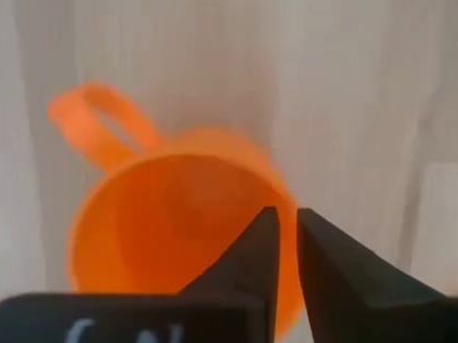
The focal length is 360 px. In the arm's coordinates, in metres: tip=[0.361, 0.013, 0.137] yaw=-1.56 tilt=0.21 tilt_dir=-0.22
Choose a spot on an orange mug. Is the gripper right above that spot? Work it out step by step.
Orange mug: pixel (179, 198)
Where the gripper would land: (268, 187)
Error right in the picture: about -0.046 m
Error up in the picture: about -0.006 m
Picture right, in the arm's axes = (cos(yaw), sin(yaw)) = (cos(-1.56), sin(-1.56)) = (0.011, -1.000)
Picture up, in the arm's axes = (-sin(yaw), cos(yaw)) = (1.000, 0.011)
Move = error right * picture right + error up * picture up = -0.046 * (0.011, -1.000) + (-0.006) * (1.000, 0.011) = (-0.007, 0.046) m
Target = tip + move = (0.361, 0.013) + (-0.007, 0.046) = (0.354, 0.059) m
Length of the move = sqrt((-0.007)^2 + 0.046^2) = 0.047 m
Lined up (within 0.02 m)? 0.047 >= 0.02, so no
